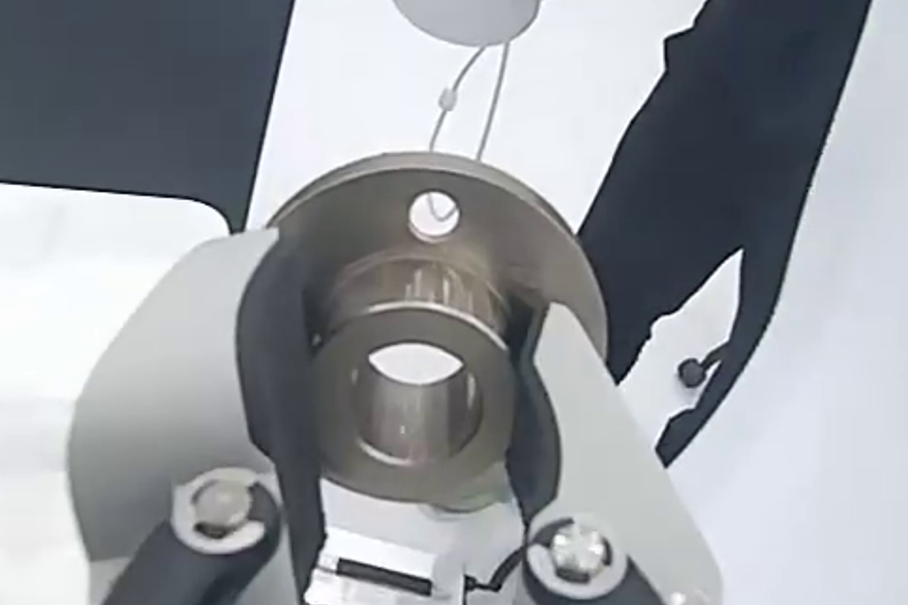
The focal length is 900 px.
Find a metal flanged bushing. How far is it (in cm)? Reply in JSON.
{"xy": [424, 261], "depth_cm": 13.0}
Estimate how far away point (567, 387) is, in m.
0.111
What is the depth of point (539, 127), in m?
2.675
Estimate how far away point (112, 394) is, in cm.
9.5
